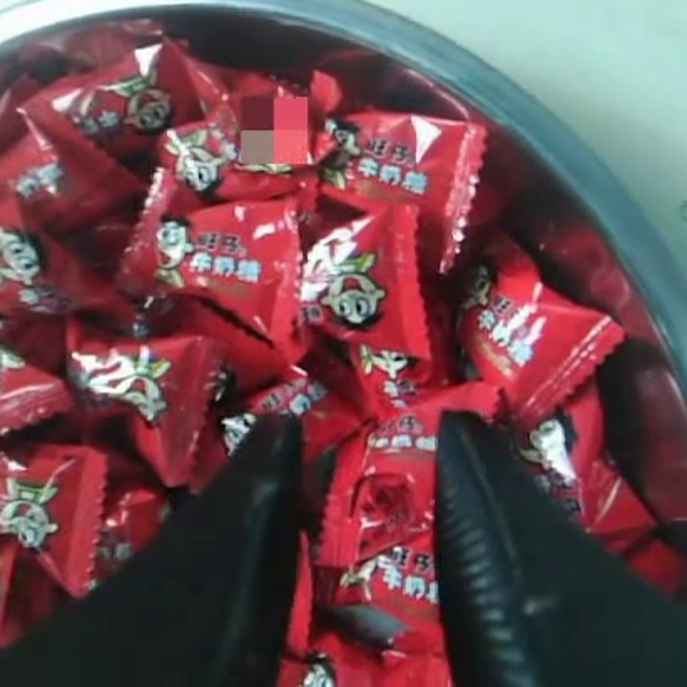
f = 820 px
Along the tool's pointing axis, how far past the tip is the steel bowl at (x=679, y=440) (centimeters)? Round it. Number only. 3
How deep is the red candy at (x=534, y=343) relative to the fingertips, in the gripper's pointing direction (centimeters)? Round it. Number only. 5
Is the steel bowl left or right of the gripper, and by how much (centimeters)? Round it. Number only. Count left as positive. -6
How far across, left or right, is the red candy at (x=534, y=343) from the jaws (centimeters)? Round it. Number only. Positive means left. -3
